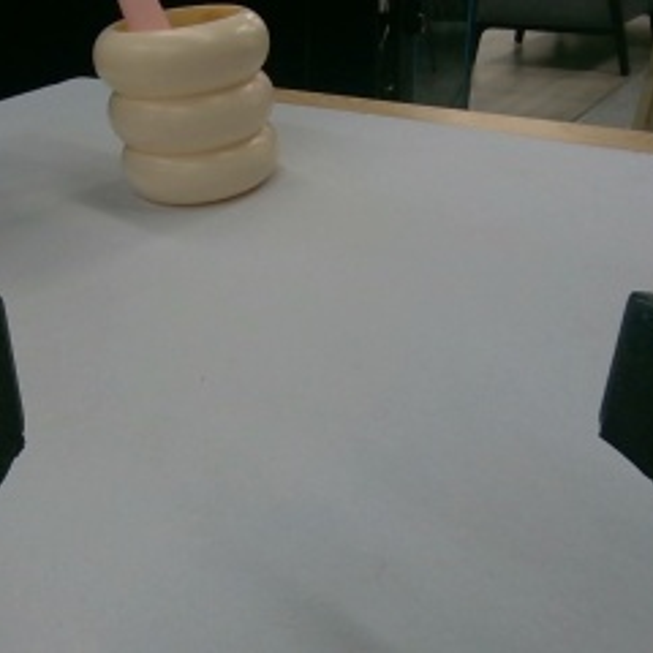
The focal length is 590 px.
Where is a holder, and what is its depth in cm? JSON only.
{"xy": [191, 102], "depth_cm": 32.8}
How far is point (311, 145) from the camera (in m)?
0.436
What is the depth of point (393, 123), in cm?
45.7
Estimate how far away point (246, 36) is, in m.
0.321
